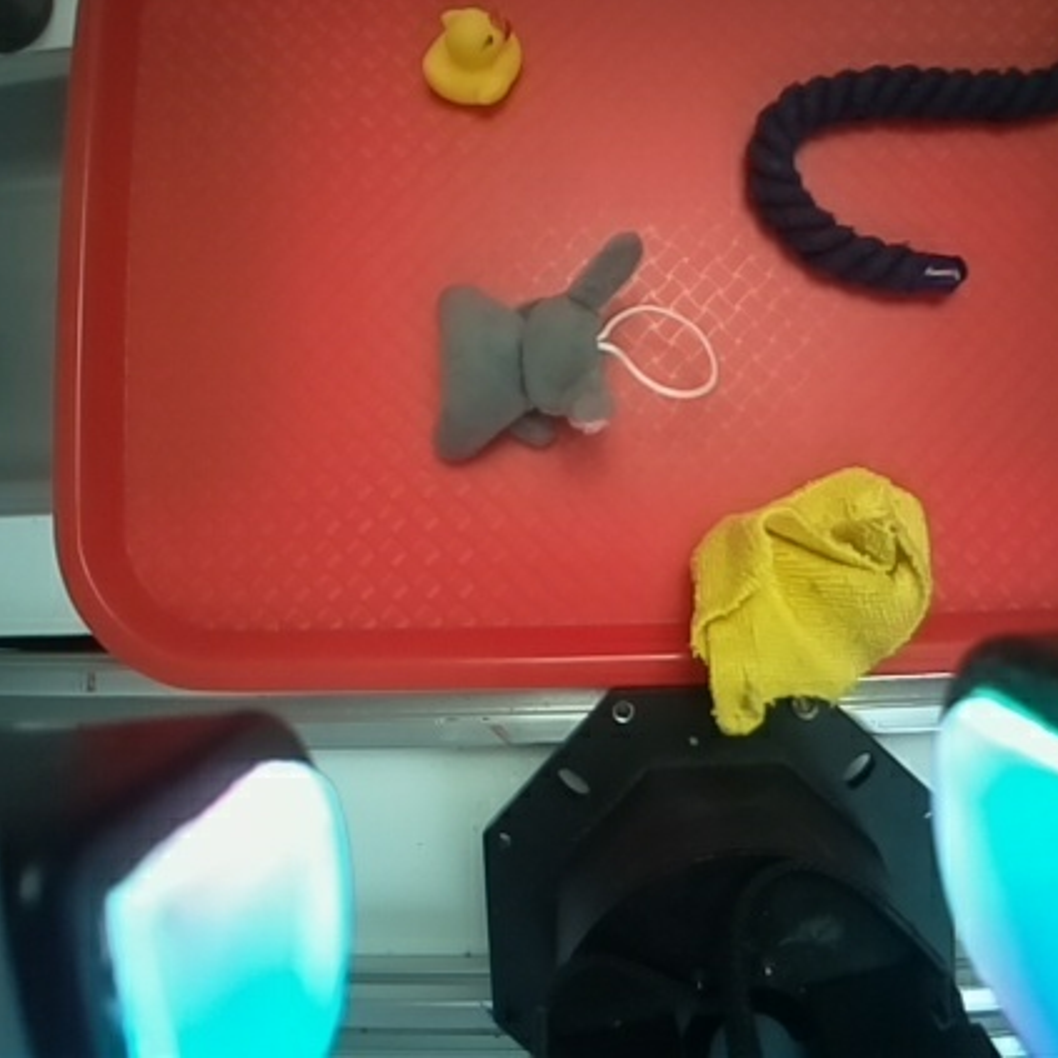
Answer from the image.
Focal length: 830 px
Which side of centre, left or right, is the only one the part of the yellow cloth seen at (816,581) is present in?
(A) right
(B) left
A
If we cropped this photo down to only its left half, would the part of the yellow cloth seen at (816,581) still be in it?
(A) yes
(B) no
B
